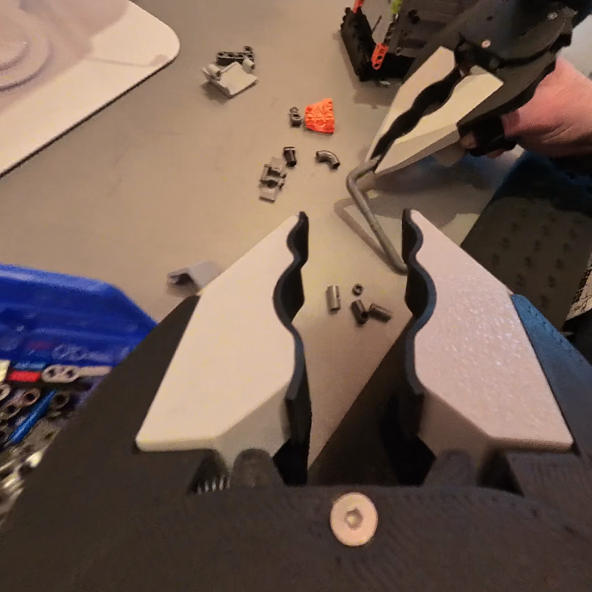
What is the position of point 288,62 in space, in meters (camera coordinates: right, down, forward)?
(-0.004, -0.215, 0.332)

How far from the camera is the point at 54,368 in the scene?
22.1 cm

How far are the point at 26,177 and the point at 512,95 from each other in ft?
1.014

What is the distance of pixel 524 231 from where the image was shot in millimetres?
288

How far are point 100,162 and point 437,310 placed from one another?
262 millimetres

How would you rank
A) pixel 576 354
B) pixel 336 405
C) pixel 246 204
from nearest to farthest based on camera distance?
pixel 576 354 → pixel 336 405 → pixel 246 204

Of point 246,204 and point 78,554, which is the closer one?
point 78,554

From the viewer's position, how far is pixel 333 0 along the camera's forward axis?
14.68 inches

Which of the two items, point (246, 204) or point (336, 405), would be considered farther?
point (246, 204)

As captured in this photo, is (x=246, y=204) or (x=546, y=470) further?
(x=246, y=204)

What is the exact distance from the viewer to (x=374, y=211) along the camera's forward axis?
294 millimetres

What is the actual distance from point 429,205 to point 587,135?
136mm

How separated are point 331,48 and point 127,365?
37.6 cm

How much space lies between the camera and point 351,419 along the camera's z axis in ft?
0.756

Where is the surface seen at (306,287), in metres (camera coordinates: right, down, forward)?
(0.011, -0.008, 0.265)

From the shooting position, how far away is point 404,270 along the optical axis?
0.914 feet

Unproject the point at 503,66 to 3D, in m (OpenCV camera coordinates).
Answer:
(0.141, -0.155, 0.222)

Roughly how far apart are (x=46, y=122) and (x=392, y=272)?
10.02 inches

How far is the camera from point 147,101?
292 millimetres

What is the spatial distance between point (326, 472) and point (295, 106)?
0.277 m

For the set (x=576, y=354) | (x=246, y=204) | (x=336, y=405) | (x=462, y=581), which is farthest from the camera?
(x=246, y=204)

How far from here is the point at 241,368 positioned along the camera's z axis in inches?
3.11

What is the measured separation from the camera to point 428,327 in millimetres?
81
